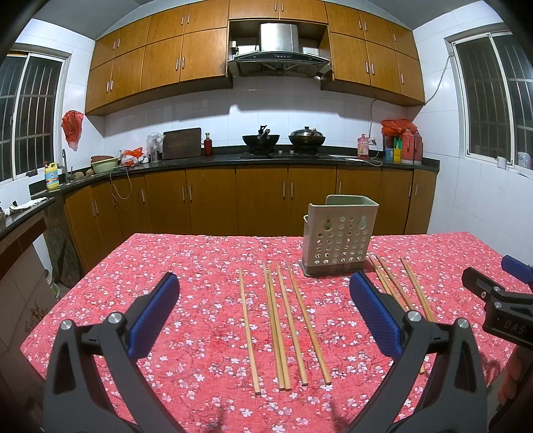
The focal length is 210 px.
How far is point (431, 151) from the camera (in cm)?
151.7
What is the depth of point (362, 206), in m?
0.328
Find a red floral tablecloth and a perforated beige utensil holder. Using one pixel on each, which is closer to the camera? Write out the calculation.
Red floral tablecloth: at (167, 266), depth: about 39.5 cm
Perforated beige utensil holder: at (336, 240), depth: about 35.4 cm
Comparison: 35.4 < 39.5
Closer to the camera: perforated beige utensil holder
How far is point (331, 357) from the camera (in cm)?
20.4
